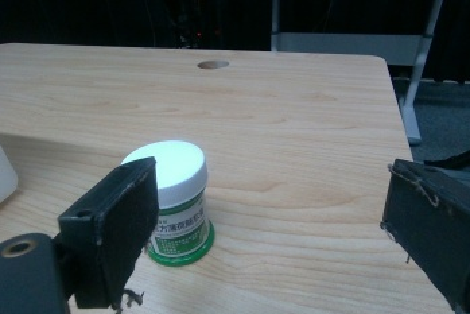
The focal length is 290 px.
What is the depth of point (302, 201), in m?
0.191
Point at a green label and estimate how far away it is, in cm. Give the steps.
Position in the image: (183, 243)
Endpoints: (158, 249), (207, 234)
Size in pixels = sqrt((207 - 158)**2 + (249 - 234)**2) = 51 px
Physical size ~ 2.6 cm
Depth = focal length * physical size / size in pixels = 290 * 2.6 / 51 = 14.8 cm
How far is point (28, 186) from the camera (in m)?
0.217
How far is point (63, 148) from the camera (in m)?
0.260
